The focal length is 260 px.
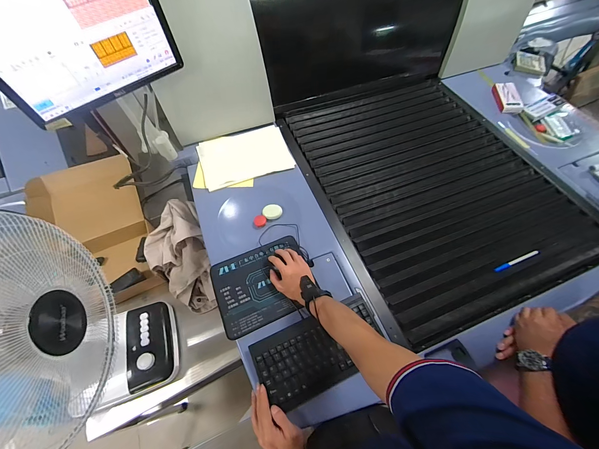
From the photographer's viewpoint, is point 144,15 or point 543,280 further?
point 543,280

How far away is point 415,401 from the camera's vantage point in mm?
277

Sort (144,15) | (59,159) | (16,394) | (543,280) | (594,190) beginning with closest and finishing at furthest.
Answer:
(16,394)
(144,15)
(543,280)
(594,190)
(59,159)

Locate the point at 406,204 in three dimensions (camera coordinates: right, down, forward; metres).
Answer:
(0.348, -0.064, 0.832)

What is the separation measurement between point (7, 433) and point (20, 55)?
701 mm

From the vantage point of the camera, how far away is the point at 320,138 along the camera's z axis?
97.1cm

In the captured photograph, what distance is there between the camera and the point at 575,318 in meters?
0.58

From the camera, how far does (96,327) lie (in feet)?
2.32

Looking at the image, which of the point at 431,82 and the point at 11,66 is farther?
the point at 431,82

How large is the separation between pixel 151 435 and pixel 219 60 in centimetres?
159.1

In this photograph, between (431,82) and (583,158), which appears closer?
(583,158)

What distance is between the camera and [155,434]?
1171mm

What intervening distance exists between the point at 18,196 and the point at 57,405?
0.94 meters

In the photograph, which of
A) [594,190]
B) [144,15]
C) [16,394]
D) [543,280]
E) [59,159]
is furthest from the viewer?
[59,159]

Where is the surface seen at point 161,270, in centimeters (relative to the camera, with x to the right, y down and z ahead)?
(-49.2, 16.2, 90.9)

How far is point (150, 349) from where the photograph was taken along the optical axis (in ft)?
2.62

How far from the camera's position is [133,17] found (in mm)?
573

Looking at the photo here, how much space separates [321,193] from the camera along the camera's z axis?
0.84 m

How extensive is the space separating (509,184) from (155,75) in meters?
1.14

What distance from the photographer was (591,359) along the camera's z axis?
0.44 m

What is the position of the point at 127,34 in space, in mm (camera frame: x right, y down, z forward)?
(-394, -434, 584)

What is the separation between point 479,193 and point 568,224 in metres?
0.25

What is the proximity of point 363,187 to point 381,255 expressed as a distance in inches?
10.41
